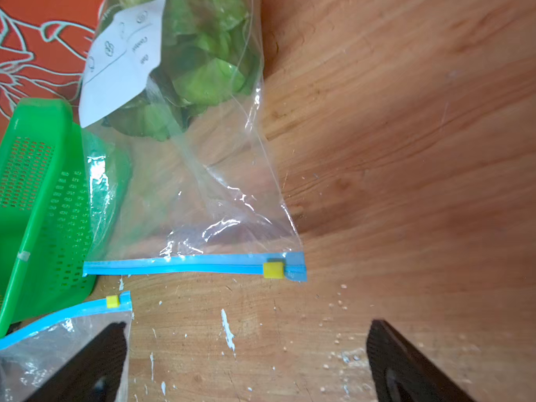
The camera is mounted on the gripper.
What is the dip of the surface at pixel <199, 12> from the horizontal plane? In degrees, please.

56

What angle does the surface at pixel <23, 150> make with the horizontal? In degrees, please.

79

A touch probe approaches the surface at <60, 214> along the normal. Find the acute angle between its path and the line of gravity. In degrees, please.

80

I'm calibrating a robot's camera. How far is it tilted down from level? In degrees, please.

54

